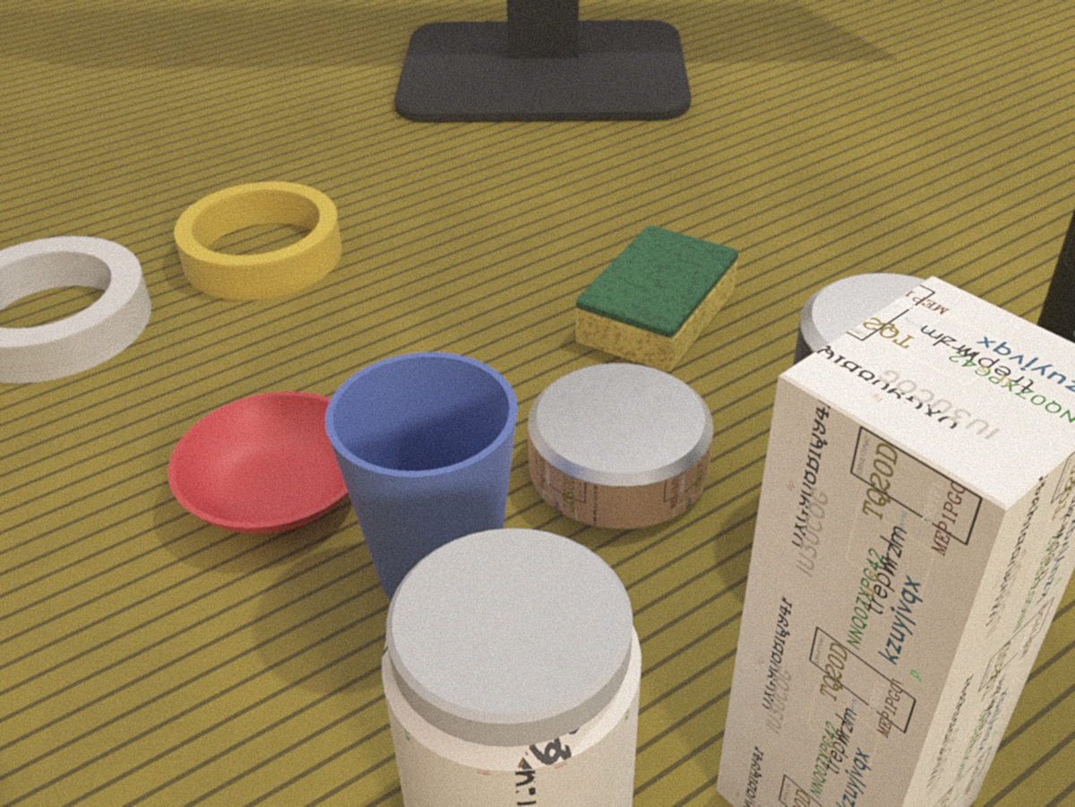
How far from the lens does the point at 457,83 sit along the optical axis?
85.3 centimetres

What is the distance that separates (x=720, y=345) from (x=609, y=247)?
11.5 centimetres

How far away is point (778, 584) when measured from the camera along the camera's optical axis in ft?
1.07

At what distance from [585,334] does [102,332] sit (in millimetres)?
259

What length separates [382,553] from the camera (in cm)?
45.1

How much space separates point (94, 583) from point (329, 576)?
0.335 feet

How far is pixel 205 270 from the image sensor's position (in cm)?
65.0

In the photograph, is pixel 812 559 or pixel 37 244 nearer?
pixel 812 559

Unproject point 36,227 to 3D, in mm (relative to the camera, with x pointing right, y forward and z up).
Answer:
(-321, 724, 113)

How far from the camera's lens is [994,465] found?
0.26m

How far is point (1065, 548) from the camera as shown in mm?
306

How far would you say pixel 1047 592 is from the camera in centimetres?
31.8

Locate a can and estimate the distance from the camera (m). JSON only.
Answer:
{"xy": [619, 446], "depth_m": 0.502}

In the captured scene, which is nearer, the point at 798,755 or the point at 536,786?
the point at 536,786

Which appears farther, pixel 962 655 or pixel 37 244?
pixel 37 244

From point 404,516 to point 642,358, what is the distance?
21.3 centimetres

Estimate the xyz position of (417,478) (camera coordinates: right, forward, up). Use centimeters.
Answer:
(-4.3, 40.8, -2.7)

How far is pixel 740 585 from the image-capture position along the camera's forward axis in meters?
0.48
